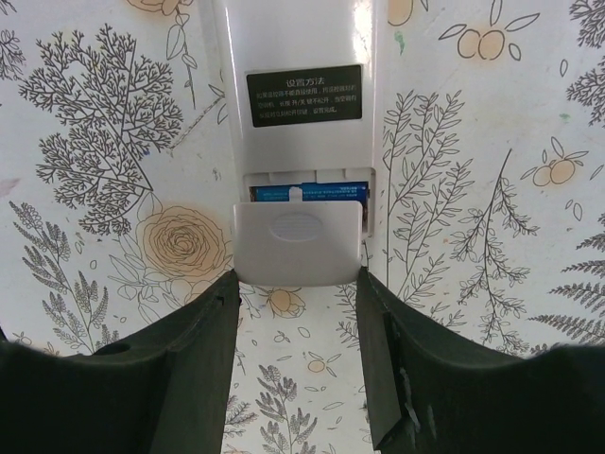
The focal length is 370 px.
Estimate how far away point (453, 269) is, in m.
0.17
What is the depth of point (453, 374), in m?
0.05
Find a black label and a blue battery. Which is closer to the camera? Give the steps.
Black label: pixel (324, 94), depth ≈ 12.0 cm
Blue battery: pixel (314, 191), depth ≈ 14.1 cm
Comparison: 12.0 < 14.1
Answer: black label
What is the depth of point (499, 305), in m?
0.18
